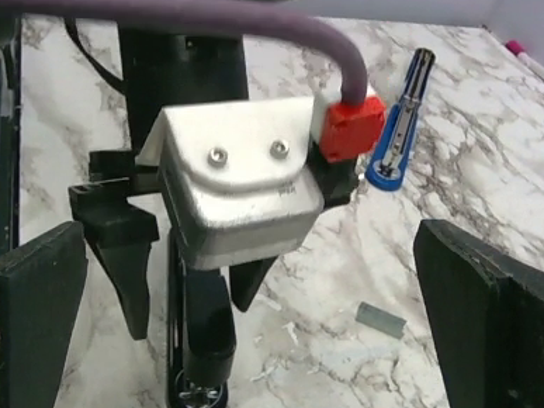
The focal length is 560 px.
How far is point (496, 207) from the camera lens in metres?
0.551

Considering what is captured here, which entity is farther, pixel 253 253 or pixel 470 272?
pixel 253 253

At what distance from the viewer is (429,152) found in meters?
0.595

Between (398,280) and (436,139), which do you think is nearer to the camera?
(398,280)

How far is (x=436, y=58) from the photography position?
77.1 centimetres

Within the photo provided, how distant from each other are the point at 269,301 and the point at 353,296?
6.8 centimetres

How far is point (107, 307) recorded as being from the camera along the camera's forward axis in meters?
0.378

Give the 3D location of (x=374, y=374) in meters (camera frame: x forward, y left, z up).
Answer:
(0.387, -0.070, -0.116)

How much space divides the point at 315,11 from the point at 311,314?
0.552 m

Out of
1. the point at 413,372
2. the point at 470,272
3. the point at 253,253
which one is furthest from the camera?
the point at 413,372

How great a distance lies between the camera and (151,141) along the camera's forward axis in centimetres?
18.2

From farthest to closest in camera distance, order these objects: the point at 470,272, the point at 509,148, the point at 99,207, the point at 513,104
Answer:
the point at 513,104 → the point at 509,148 → the point at 99,207 → the point at 470,272

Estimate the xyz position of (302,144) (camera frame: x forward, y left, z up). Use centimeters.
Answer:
(16.8, -0.9, 1.8)

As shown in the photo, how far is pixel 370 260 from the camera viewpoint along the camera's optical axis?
46.2 centimetres

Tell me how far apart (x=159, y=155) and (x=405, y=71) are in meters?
0.607

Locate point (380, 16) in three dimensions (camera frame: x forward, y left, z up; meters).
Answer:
(0.870, -0.174, 0.302)

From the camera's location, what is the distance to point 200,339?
30.7 centimetres

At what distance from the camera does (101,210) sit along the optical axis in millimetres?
219

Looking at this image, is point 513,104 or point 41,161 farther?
point 513,104

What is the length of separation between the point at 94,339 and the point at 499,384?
1.006ft

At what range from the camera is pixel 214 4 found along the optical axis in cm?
11.7

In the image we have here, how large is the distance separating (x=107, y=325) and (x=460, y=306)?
0.972 ft

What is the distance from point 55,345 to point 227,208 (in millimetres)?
55
